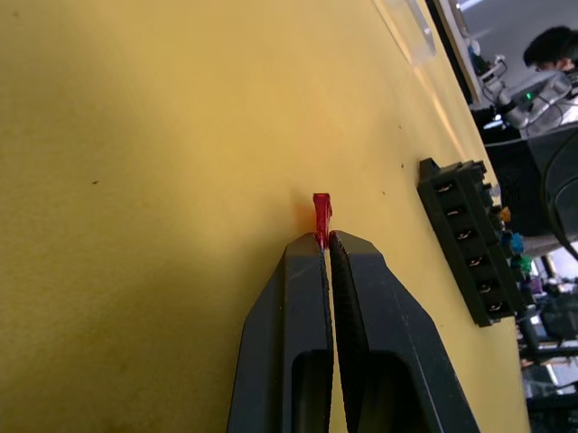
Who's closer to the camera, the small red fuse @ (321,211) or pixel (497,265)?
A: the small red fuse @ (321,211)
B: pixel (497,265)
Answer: A
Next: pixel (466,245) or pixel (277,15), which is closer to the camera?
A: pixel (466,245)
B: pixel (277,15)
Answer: B
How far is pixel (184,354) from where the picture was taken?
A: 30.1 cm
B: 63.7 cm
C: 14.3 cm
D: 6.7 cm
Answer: D
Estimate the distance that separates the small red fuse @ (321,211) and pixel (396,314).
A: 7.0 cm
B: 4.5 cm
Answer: B
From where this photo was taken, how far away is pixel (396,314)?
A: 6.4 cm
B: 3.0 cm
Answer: A
